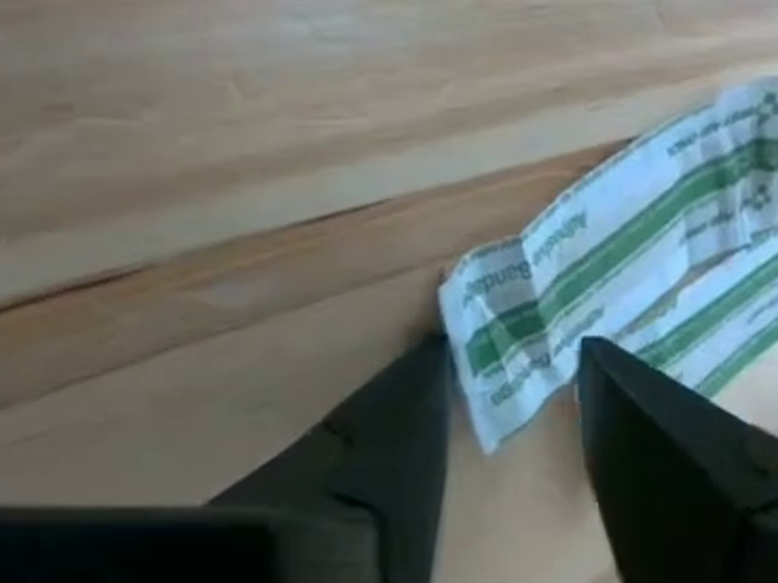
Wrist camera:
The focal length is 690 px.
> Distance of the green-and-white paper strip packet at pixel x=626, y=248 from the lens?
12.2 centimeters
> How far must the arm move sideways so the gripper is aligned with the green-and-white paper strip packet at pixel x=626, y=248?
right: 2.1 centimeters
